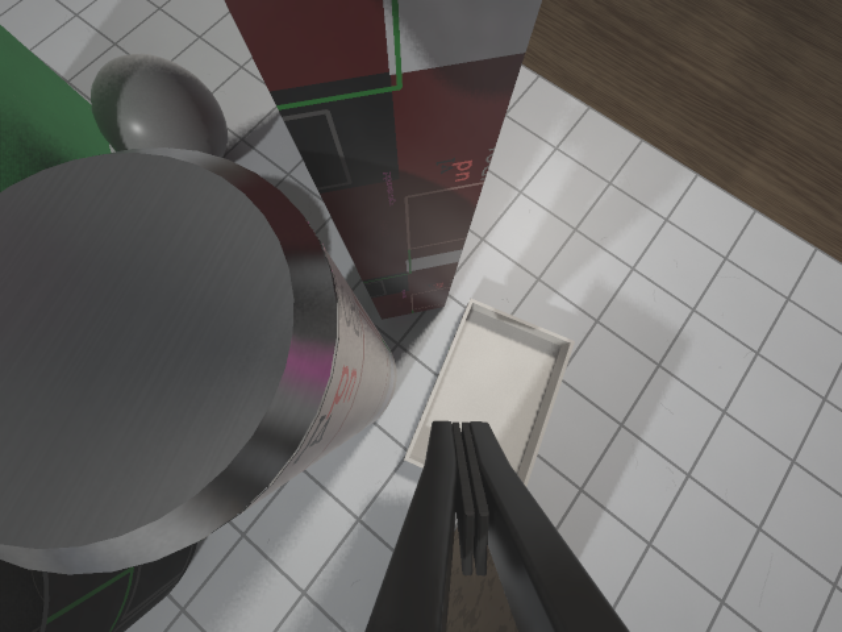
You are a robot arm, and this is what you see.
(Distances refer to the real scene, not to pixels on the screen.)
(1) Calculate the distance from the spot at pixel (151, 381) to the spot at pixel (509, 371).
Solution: 152 mm
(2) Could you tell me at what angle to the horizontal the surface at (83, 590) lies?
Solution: 90 deg
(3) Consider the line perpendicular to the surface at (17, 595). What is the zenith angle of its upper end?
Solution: 89 deg
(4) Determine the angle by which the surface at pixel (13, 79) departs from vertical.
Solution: 0 deg
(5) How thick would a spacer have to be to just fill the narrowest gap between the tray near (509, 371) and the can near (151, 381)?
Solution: 16 mm
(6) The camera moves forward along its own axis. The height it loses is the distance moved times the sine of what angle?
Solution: 77 deg
